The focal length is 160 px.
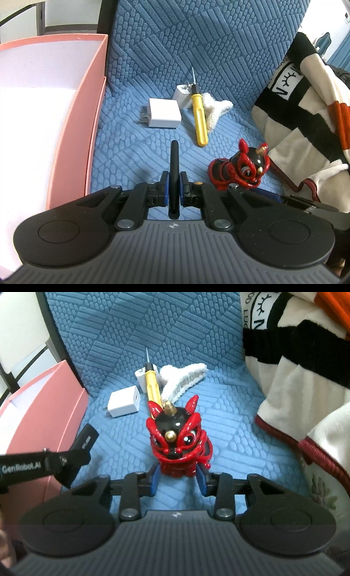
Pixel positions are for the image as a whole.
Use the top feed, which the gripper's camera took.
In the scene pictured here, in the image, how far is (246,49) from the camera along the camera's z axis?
0.922 ft

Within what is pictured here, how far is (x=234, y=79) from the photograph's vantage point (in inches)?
13.41

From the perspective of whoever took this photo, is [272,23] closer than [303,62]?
Yes

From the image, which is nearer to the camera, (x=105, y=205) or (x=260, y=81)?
(x=105, y=205)

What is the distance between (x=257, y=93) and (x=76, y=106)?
400 mm

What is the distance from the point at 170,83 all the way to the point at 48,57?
0.835ft

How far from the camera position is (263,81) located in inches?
13.58

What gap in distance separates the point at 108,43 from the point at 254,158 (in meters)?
0.29

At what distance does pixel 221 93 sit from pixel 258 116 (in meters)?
0.12

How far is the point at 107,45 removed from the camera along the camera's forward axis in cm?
23.8

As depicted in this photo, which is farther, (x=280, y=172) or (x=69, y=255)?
(x=280, y=172)

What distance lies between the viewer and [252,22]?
0.766 ft

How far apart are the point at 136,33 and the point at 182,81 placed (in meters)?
0.14

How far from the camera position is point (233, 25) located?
0.24m

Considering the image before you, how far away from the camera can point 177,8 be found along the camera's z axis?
0.21 meters

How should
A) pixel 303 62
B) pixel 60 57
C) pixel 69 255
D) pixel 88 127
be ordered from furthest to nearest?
pixel 303 62, pixel 60 57, pixel 88 127, pixel 69 255

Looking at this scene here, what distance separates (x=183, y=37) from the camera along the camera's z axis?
25.7 cm

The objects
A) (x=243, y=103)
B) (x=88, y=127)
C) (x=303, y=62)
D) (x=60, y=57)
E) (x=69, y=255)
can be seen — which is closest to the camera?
(x=69, y=255)

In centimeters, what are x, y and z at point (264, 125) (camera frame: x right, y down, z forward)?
(23.0, -3.4, 37.7)

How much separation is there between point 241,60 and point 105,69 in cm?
27.4

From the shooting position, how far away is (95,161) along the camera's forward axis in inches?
8.66

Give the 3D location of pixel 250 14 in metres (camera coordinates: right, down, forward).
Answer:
(0.145, -0.233, 0.221)

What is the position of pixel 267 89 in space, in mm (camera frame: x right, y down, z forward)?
(244, -127, 365)
